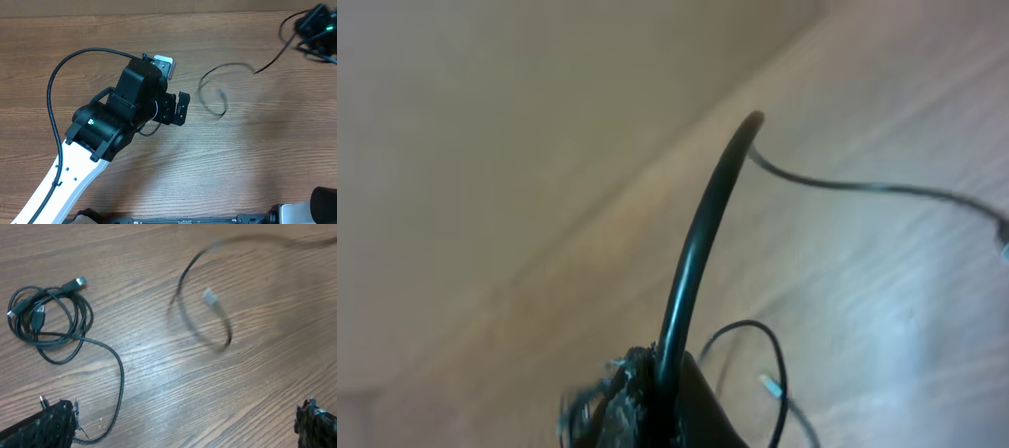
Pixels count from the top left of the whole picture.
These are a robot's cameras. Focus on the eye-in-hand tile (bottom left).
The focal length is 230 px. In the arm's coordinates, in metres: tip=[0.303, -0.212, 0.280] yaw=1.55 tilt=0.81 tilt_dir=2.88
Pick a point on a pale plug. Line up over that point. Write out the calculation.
Pale plug: pixel (209, 296)
Spot straight below the gripper: (143, 410)
Offset right in the image ≈ 0.109 m
Offset up in the image ≈ 0.209 m
Image right, in the arm's axes = (cos(yaw), sin(yaw)) = (cos(1.55), sin(1.55)) = (0.021, 1.000)
Image up, in the arm's axes = (-sin(yaw), cos(yaw)) = (-1.000, 0.021)
Move = offset right · image right + offset up · image up = 0.109 · (0.021, 1.000) + 0.209 · (-1.000, 0.021) = (-0.207, 0.113) m
Goal = tip + move = (0.303, -0.212) + (-0.207, 0.113) = (0.096, -0.099) m
Distance to move = √((-0.207)² + 0.113²) = 0.236 m
Lined up before the move (within 0.02 m)? 0.236 ≥ 0.02, so no
